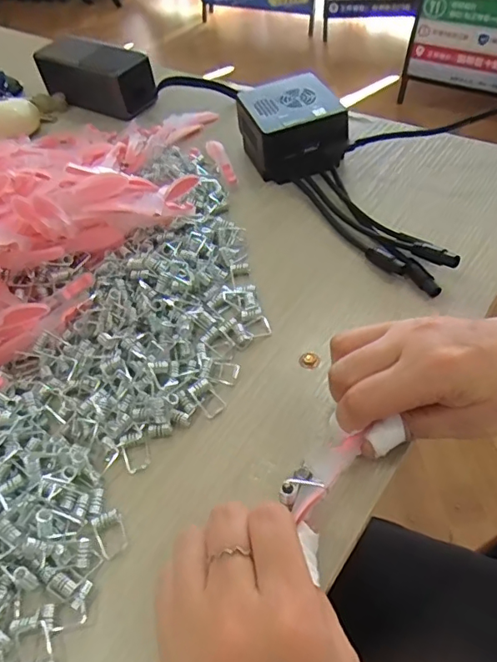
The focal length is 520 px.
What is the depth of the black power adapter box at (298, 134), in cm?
44.5
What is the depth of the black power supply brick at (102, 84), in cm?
55.4
